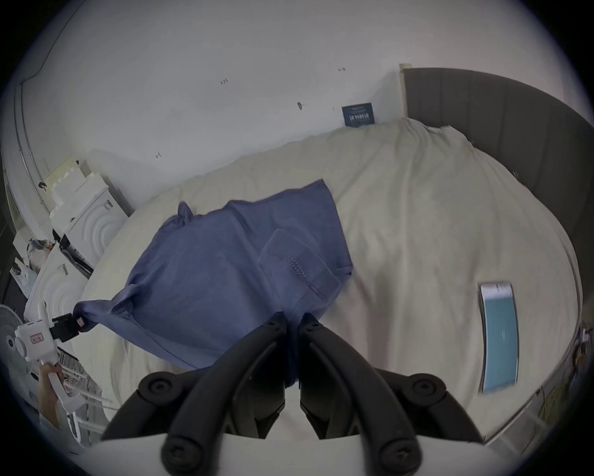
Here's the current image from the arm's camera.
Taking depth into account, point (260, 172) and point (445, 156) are 64 cm apart.
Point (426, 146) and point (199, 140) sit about 115 cm from each other.
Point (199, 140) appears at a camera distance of 90 cm.
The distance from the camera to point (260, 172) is 66 cm.
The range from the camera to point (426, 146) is 43 cm.
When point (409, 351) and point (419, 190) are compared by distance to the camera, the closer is point (409, 351).
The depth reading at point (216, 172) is 88 cm.
